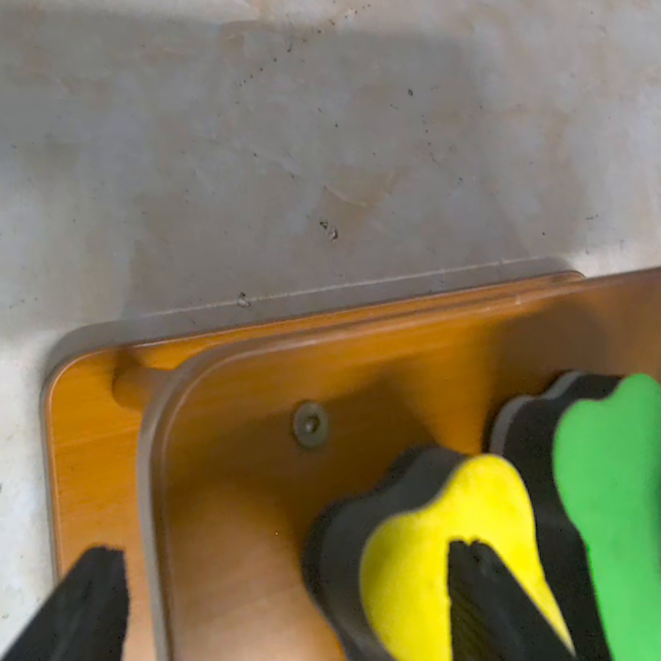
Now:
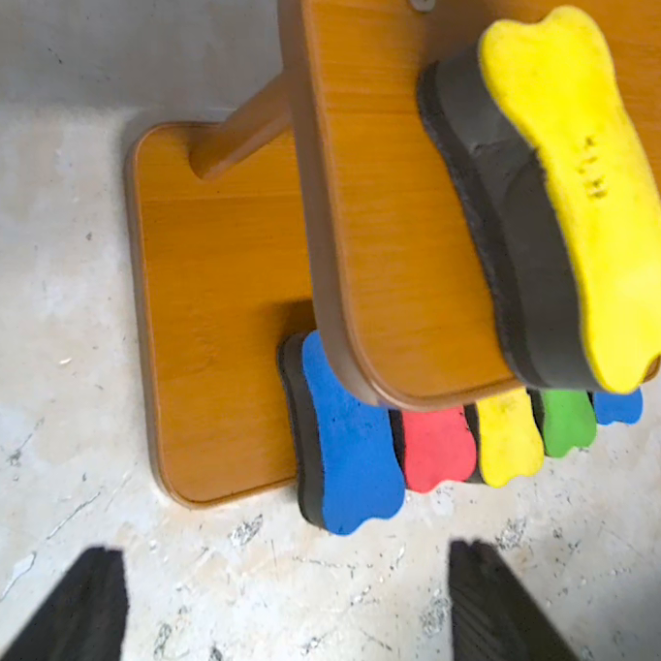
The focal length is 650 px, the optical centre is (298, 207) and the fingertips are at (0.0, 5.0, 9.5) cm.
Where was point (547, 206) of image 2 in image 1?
out of view
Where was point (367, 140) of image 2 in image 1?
[234, 646]
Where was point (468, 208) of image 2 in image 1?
out of view
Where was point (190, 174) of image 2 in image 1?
[113, 406]
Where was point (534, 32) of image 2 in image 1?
[431, 518]
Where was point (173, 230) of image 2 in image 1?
[90, 475]
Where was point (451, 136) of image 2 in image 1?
[337, 622]
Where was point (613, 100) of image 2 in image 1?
[531, 576]
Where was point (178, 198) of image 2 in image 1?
[97, 437]
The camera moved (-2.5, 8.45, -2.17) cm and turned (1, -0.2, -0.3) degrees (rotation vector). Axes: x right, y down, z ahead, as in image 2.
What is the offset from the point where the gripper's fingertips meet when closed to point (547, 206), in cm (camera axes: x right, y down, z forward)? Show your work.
Match in image 1: out of view, so can't triangulate
Depth ≈ 12.4 cm
Right of the camera = (x - centre x) × depth / focal length = (547 - 298) × 12.4 / 650 = 4.8 cm
Down from the camera = (y - centre y) × depth / focal length = (206 - 207) × 12.4 / 650 = 0.0 cm
Offset = (right, down, depth) - fingertips = (4.8, 0.0, 12.4) - (0.0, 5.0, 9.5) = (4.8, -5.0, 2.9) cm
Between the fingers? no
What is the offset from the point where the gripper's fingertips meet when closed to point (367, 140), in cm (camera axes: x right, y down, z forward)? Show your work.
Match in image 1: (234, 646)
Lens distortion: small
Without the rotation = (234, 646) rotated by (-1, 0.2, 0.3) degrees = (233, 662)
Disparity in y = 662 - 140 = 522 px
Pixels from centre = 662 - 207 = 455 px
Depth = (focal length × move down - pixels from centre × move ahead) / disparity = (650 × 8.45 - 455 × (-2.17)) / 522 = (5492.5 - (-987.35)) / 522 = 6479.85 / 522 = 12.4 cm
Right of the camera = (x - centre x) × depth / focal length = (367 - 298) × 12.4 / 650 = 1.3 cm
Down from the camera = (y - centre y) × depth / focal length = (140 - 207) × 12.4 / 650 = -1.3 cm
Offset = (right, down, depth) - fingertips = (1.3, -1.3, 12.4) - (0.0, 5.0, 9.5) = (1.3, -6.3, 2.9) cm
Between the fingers? no
